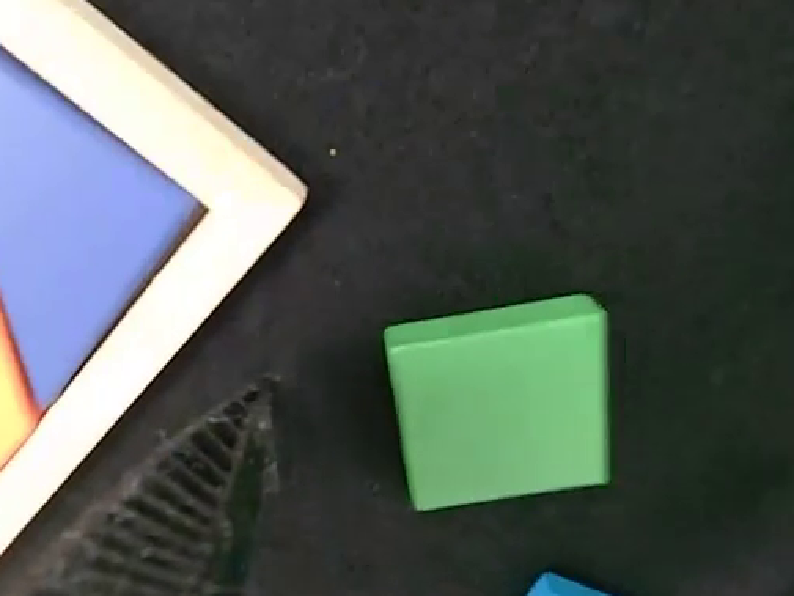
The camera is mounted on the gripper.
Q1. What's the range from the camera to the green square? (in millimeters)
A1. ~121 mm

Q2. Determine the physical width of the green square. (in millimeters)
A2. ~35 mm

